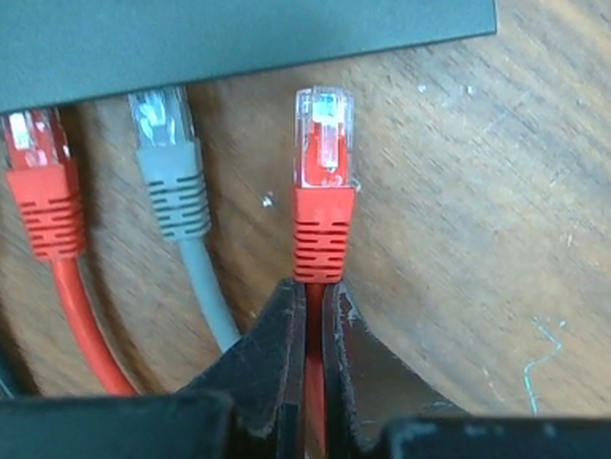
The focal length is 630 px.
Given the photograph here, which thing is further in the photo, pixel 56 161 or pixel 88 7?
pixel 56 161

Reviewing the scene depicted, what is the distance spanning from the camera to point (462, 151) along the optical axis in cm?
15.4

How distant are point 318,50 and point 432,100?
1.64 inches

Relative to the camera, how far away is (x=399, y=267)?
16.1 cm

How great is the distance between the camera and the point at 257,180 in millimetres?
155

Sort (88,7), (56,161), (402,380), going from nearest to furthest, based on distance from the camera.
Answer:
(402,380)
(88,7)
(56,161)

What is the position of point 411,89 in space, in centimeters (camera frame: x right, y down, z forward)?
(2.6, -3.4, 15.0)

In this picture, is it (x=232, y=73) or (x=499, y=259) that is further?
(x=499, y=259)

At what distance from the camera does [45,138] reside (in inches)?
5.35

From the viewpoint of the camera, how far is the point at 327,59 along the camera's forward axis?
0.398 feet

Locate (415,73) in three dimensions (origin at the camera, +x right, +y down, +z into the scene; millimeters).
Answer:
(26, -37, 149)

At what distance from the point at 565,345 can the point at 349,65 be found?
94 mm

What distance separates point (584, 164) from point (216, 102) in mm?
93

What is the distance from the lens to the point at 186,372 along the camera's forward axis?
16.7 centimetres

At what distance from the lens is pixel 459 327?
16.6cm

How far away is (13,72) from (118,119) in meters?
0.03

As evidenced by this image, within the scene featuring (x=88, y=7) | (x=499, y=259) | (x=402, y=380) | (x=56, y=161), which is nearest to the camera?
(x=402, y=380)

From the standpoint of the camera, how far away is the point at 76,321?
152 millimetres

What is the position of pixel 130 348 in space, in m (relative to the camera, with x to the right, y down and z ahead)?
(-0.046, 0.031, 0.165)

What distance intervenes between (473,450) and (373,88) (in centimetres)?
12.6

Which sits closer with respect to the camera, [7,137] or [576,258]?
[7,137]

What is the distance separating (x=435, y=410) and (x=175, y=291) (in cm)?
9.8

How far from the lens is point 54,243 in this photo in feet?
0.47
